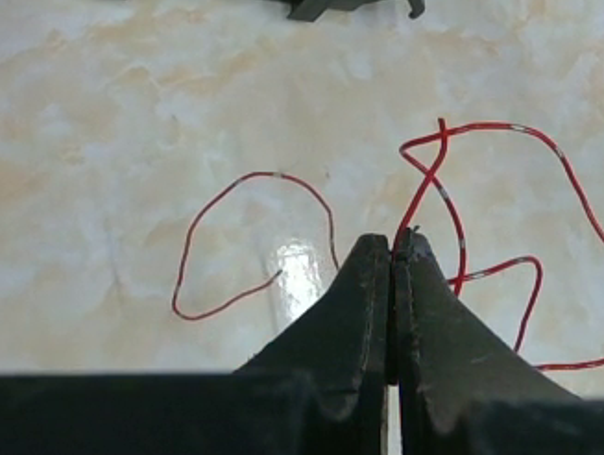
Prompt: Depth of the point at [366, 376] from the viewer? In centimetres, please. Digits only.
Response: 7.9

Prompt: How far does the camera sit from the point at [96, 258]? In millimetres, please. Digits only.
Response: 310

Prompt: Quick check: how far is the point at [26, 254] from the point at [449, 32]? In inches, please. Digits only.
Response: 9.5

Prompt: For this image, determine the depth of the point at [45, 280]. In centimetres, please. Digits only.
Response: 30.1

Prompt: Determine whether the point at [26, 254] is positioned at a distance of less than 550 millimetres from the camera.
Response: Yes

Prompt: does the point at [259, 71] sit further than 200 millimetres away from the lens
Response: Yes

